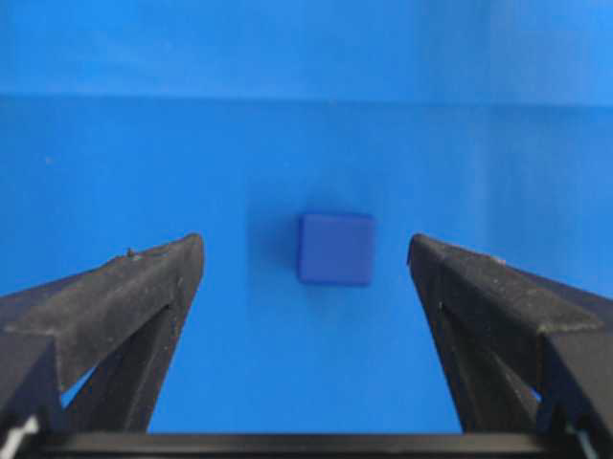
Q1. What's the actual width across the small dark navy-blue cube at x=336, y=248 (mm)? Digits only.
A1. 41

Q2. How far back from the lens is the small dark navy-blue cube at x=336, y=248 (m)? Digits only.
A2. 0.319

